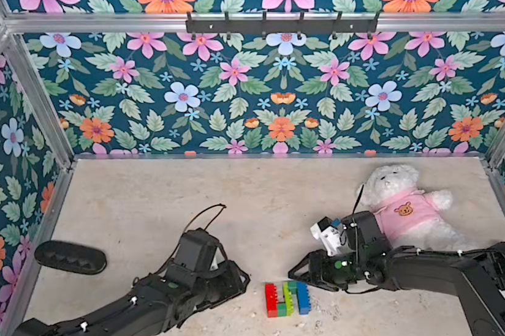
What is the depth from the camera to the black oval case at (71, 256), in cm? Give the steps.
Opposite edges: (34, 250), (108, 263)
Actual size ~ 17.2 cm
Size in pixels = sqrt((108 - 34)**2 + (263 - 250)**2) = 75 px
Focal length ~ 450 px
Depth = focal length * actual size / size in pixels = 450 * 17.2 / 75 = 103.2 cm
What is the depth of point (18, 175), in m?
1.061
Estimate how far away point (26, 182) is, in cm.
109.1
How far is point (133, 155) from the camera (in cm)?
125.8
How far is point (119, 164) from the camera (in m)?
1.227
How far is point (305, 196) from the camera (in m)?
1.144
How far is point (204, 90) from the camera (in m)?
1.105
